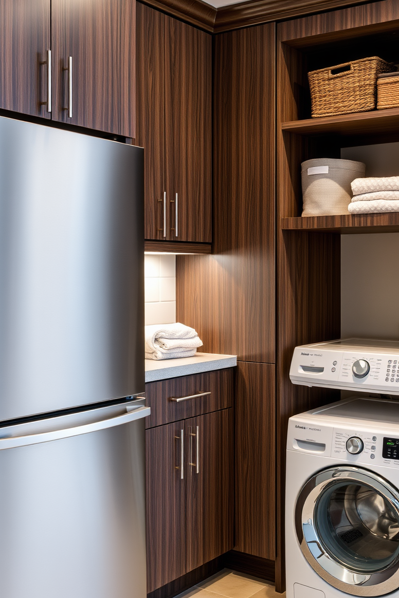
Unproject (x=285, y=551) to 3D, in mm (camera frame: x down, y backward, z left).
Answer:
(998, -2643, -340)

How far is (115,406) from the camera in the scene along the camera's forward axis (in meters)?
2.21

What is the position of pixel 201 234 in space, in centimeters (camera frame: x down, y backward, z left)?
(-28, -295, -1)

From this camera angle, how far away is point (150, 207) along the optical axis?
8.85 feet

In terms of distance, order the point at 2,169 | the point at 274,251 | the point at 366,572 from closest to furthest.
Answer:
1. the point at 2,169
2. the point at 366,572
3. the point at 274,251

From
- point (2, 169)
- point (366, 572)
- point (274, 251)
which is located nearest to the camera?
point (2, 169)

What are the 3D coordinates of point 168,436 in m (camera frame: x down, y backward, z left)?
(0.53, -2.60, 0.12)

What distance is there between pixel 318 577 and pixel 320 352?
0.85 meters

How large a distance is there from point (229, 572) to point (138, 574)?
0.87 m

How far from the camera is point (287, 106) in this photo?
2.85m

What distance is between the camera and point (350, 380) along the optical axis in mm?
2554

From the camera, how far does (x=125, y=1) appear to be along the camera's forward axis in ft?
7.72

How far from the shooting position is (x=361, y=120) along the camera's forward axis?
2622mm

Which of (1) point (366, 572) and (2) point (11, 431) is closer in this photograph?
(2) point (11, 431)

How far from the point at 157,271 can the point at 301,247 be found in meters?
0.68

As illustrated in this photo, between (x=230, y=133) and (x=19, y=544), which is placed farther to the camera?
(x=230, y=133)

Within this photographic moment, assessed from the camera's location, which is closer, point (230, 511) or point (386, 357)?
point (386, 357)

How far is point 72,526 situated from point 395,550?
1158 millimetres

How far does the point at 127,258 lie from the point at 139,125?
68 cm

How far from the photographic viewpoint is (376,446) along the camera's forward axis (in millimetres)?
2366

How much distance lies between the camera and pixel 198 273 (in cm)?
309

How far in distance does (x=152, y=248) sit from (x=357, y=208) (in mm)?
810

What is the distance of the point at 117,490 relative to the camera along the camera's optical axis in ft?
7.22
